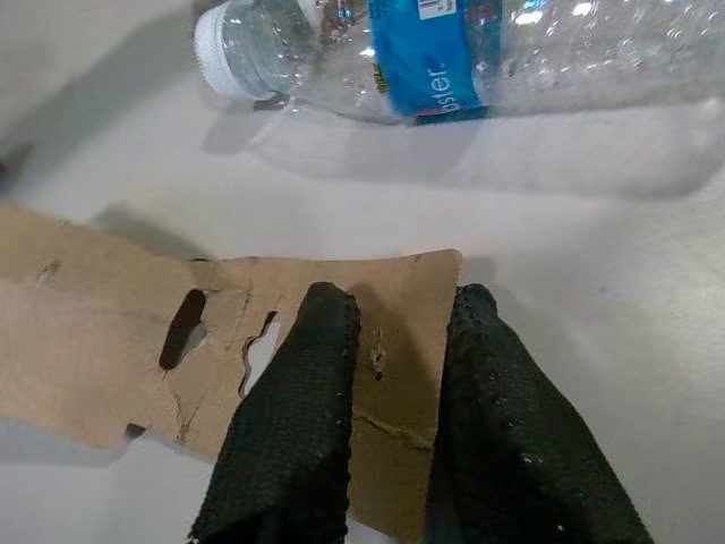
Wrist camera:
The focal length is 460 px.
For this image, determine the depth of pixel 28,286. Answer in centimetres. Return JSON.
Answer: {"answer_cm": 13.9}
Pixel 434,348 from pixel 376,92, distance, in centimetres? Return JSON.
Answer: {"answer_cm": 8.5}
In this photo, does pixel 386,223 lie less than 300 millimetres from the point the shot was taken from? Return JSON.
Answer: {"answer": true}
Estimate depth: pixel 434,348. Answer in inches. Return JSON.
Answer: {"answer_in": 3.4}
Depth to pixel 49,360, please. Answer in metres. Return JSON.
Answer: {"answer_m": 0.133}
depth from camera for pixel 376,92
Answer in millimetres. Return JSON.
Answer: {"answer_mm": 138}
